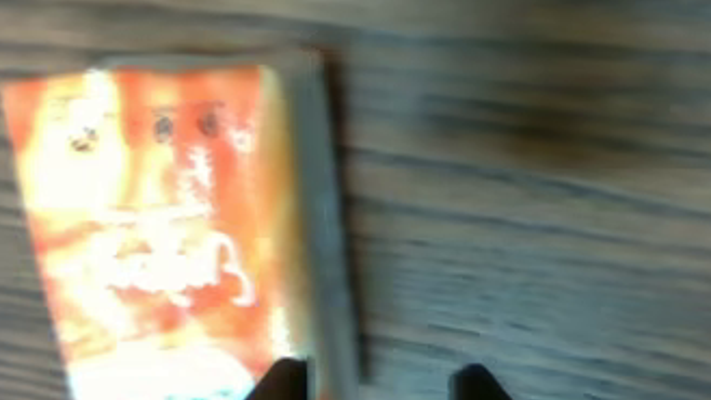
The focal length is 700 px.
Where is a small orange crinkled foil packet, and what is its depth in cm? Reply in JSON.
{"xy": [173, 161], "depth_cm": 11.2}
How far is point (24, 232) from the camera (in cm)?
15.3
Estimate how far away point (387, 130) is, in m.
0.131
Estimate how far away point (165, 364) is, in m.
0.124
